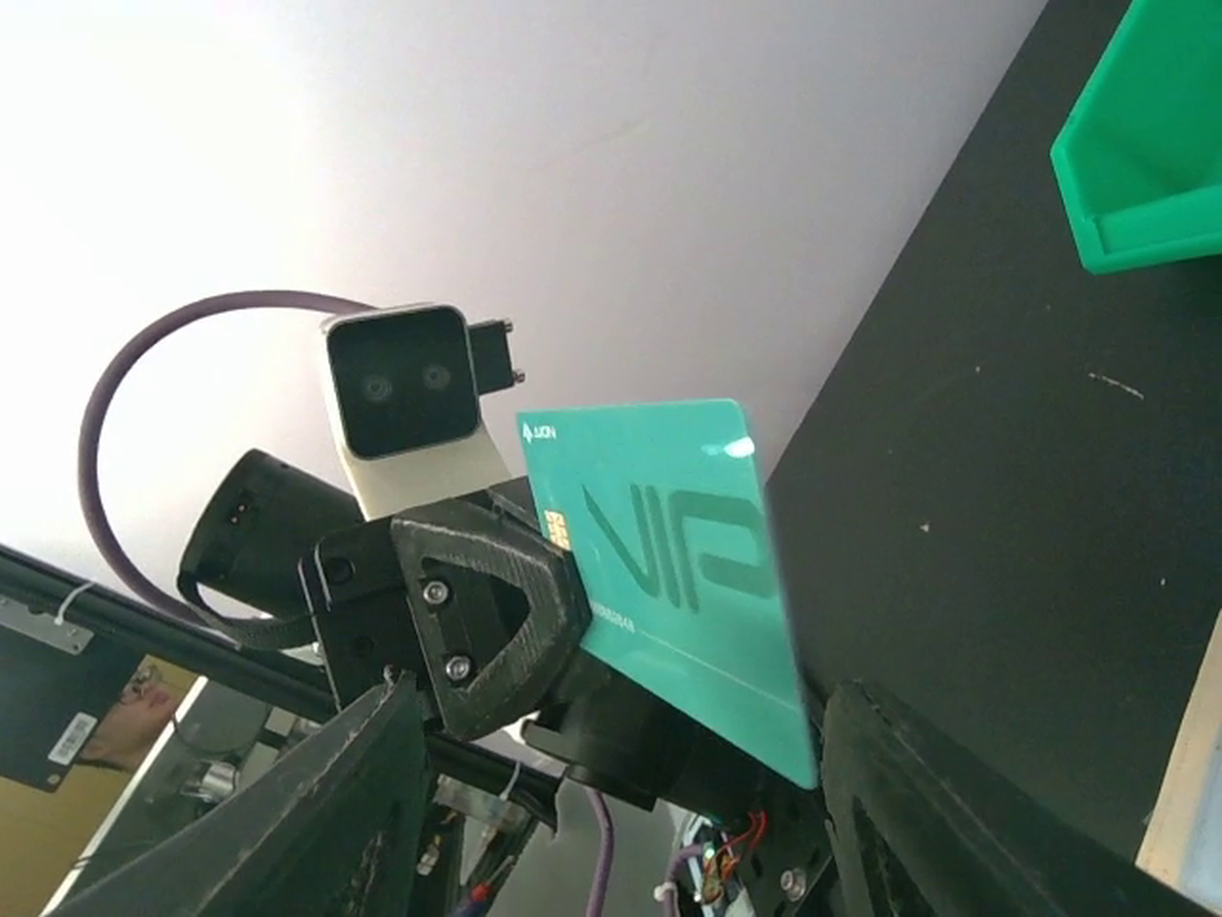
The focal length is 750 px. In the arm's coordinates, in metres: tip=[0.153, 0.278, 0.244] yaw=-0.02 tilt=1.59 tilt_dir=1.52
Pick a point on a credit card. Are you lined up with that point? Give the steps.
Credit card: pixel (646, 488)
Spot straight below the gripper: (770, 787)
Error right in the image ≈ 0.018 m, after correcting for the viewing angle (in raw pixels, the point is left of the landing spot)
Error up in the image ≈ 0.029 m
Image right, in the arm's axes = (cos(yaw), sin(yaw)) = (cos(-0.02), sin(-0.02)) = (1.000, -0.020)
Image up, in the arm's axes = (-sin(yaw), cos(yaw)) = (0.020, 1.000)
Move = error right · image right + error up · image up = 0.018 · (1.000, -0.020) + 0.029 · (0.020, 1.000) = (0.019, 0.029) m
Goal = tip + move = (0.153, 0.278) + (0.019, 0.029) = (0.172, 0.307) m
Length of the move = √(0.019² + 0.029²) = 0.035 m
Lined up (within 0.02 m)? 0.035 ≥ 0.02, so no
